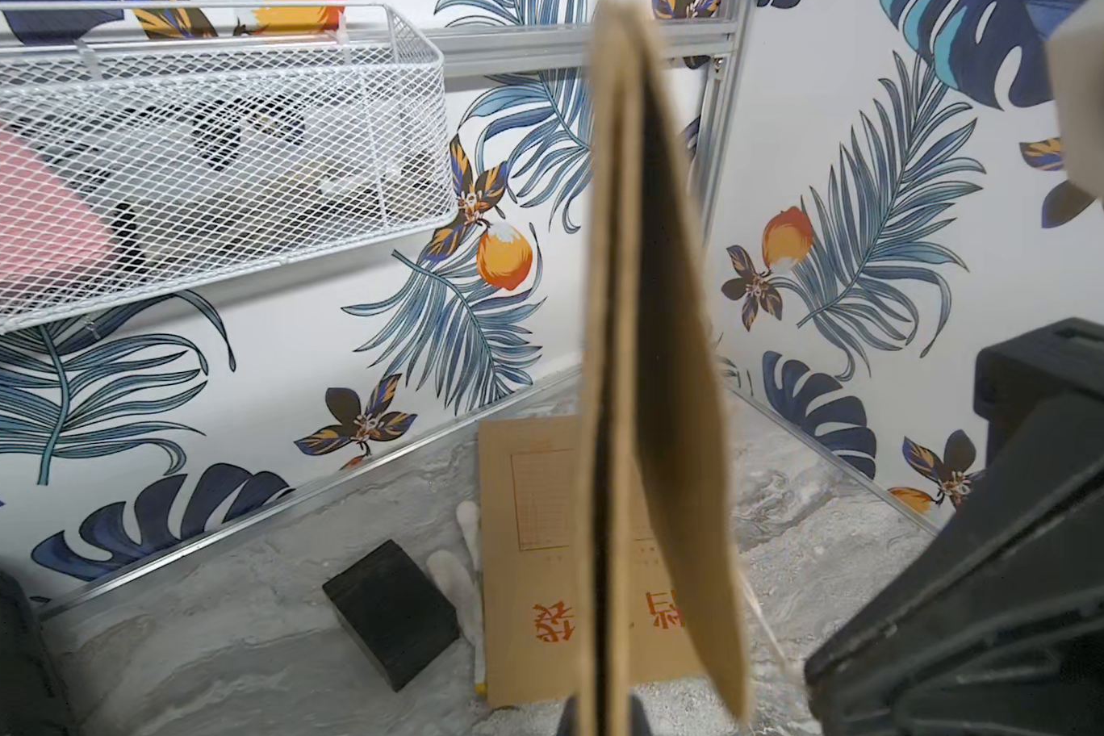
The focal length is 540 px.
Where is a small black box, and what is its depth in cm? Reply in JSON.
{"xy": [397, 614], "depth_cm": 46.1}
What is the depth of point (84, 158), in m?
0.265
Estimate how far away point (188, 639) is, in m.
0.470
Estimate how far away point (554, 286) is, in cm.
69.7
